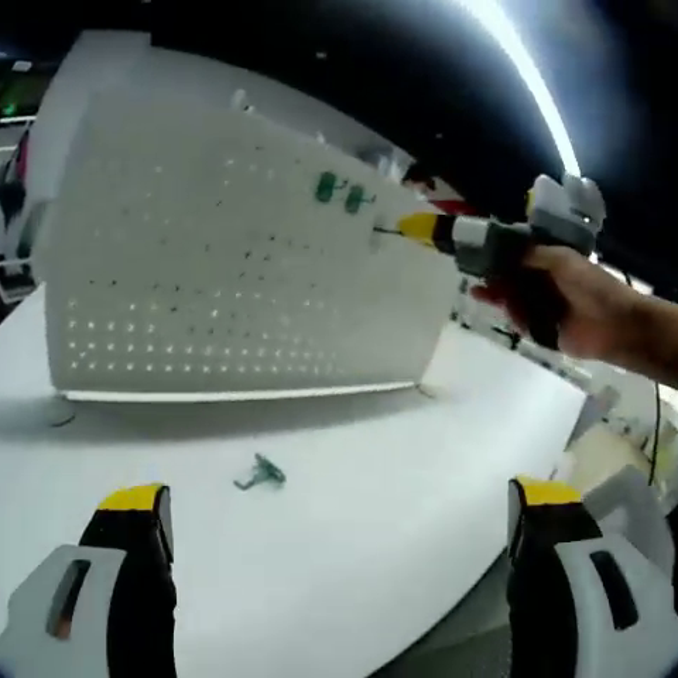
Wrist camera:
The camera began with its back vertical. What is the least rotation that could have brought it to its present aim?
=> 16°
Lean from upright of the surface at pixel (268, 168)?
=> 0°
